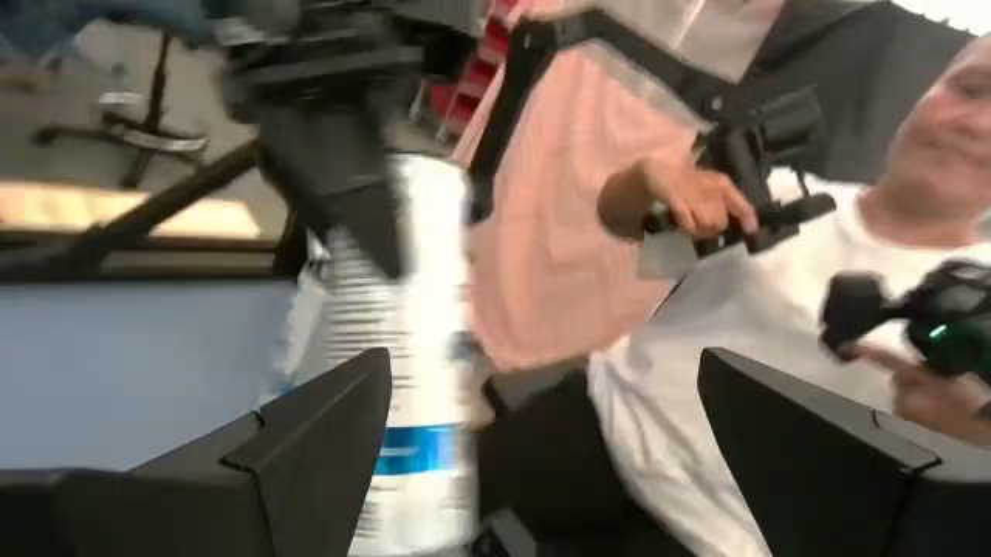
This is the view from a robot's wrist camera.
How far do I need to slide sideways to line up with the white can at (373, 324)? No need to be exact. Use a full sentence.
The lateral offset of the white can at (373, 324) from the gripper fingertips is 6cm to the left.

How far forward along the tool axis does the white can at (373, 324) sit relative to the gripper's fingertips? No need to be exact. Use a full sentence.
The gripper's remaining advance to be level with the white can at (373, 324) is 7cm.

